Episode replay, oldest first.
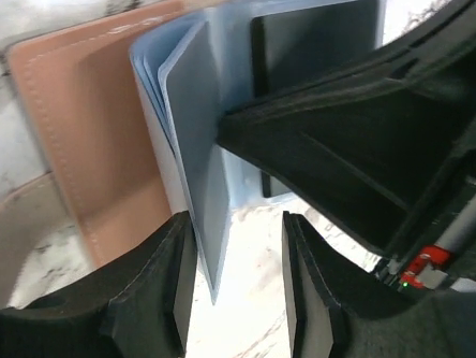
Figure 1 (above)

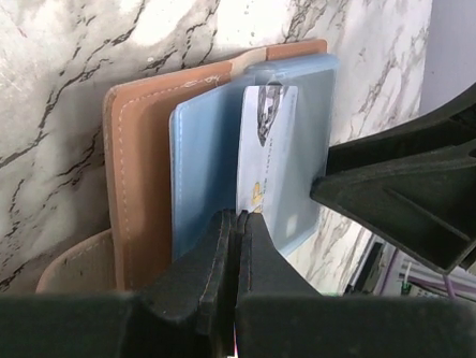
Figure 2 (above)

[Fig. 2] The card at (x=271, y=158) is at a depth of 16.4 cm.
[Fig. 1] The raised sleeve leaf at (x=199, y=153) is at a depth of 14.6 cm.
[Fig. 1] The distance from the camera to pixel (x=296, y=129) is 14.7 cm.
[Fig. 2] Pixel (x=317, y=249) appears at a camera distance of 32.8 cm.
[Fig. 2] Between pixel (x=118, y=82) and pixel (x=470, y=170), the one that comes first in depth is pixel (x=118, y=82).
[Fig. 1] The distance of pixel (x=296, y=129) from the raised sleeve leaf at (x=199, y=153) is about 3.5 cm.
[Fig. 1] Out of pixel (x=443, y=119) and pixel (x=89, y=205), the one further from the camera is pixel (x=89, y=205).
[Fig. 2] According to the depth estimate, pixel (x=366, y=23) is 29.5 cm from the camera.
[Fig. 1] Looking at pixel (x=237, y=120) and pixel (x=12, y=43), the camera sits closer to pixel (x=12, y=43).
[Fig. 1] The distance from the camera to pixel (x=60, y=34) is 12.3 cm.
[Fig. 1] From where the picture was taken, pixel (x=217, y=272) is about 17.1 cm away.
